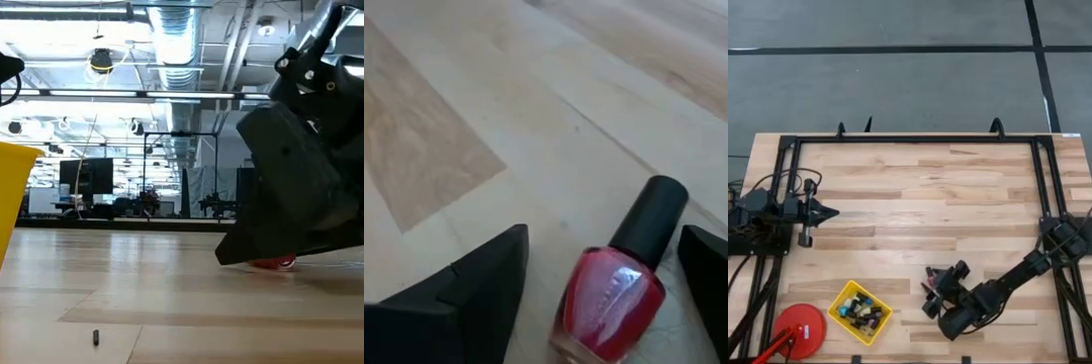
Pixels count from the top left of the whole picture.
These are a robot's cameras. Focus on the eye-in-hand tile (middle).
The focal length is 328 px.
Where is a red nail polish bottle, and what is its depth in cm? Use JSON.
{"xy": [612, 293], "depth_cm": 8.2}
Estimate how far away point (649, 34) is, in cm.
17.4
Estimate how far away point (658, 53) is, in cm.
16.5
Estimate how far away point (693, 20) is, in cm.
17.9
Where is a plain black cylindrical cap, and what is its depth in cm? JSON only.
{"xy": [651, 220], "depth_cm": 10.0}
